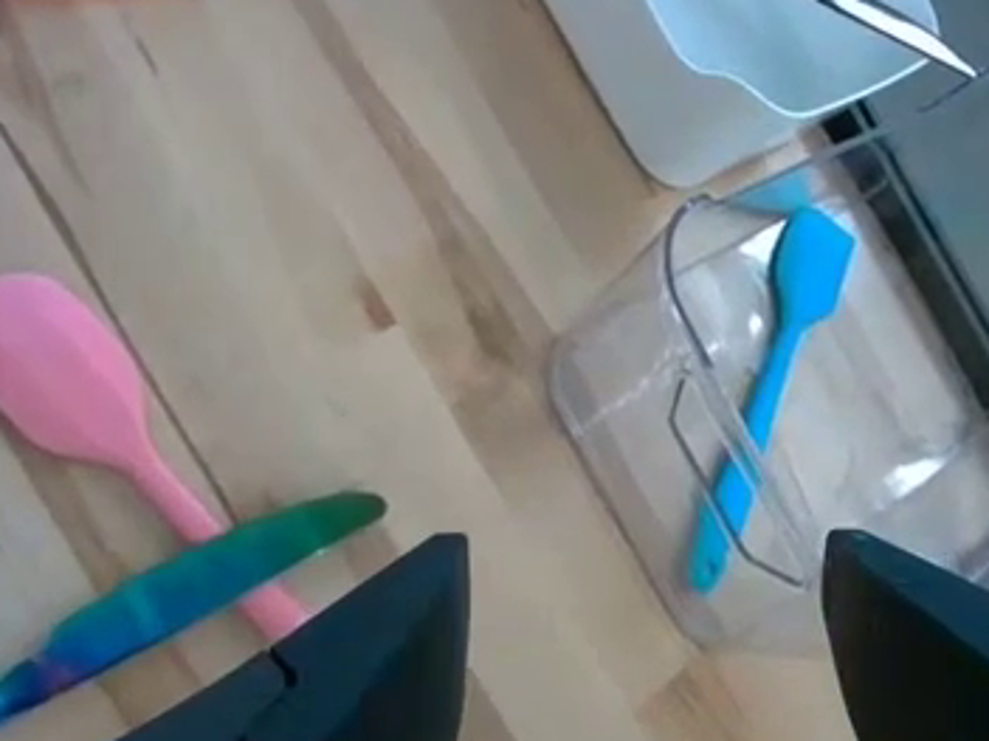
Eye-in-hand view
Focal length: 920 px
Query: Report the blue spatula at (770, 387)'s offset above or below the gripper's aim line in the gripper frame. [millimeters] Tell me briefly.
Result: It's 75 millimetres down in the gripper's frame.
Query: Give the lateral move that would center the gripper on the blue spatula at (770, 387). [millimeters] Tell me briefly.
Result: That's 74 millimetres to the right.
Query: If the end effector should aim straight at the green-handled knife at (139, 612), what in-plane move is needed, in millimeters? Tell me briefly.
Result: Move 141 millimetres to the left and 92 millimetres down.
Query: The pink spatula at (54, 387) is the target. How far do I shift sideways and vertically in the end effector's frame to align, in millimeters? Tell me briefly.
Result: You'd move 171 millimetres to the left and 33 millimetres down.
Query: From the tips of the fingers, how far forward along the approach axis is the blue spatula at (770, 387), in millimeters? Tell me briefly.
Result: Around 296 millimetres to go.
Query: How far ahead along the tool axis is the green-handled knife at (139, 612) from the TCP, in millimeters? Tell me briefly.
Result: Estimated 137 millimetres.
